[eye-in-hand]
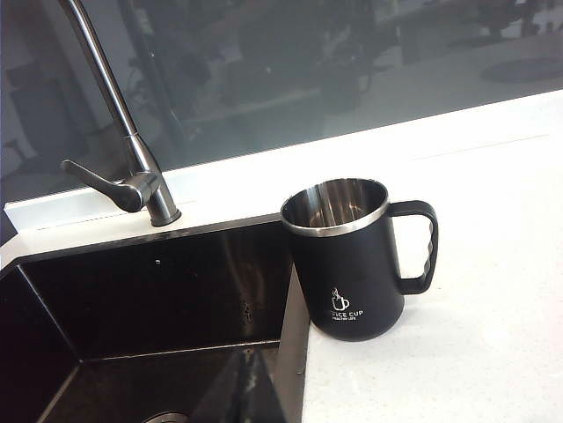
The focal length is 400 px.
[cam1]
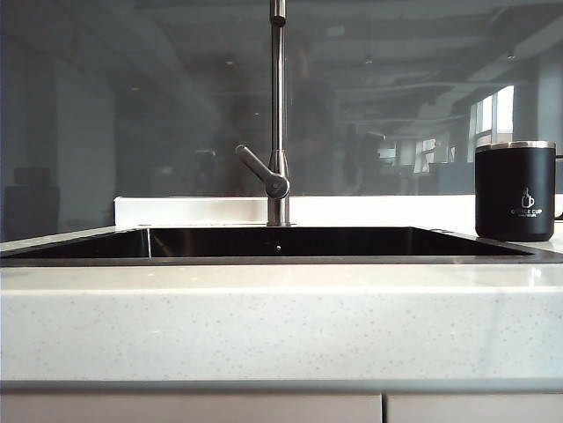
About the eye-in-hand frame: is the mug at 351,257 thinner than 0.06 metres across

No

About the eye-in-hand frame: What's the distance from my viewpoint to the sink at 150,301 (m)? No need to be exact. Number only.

0.60

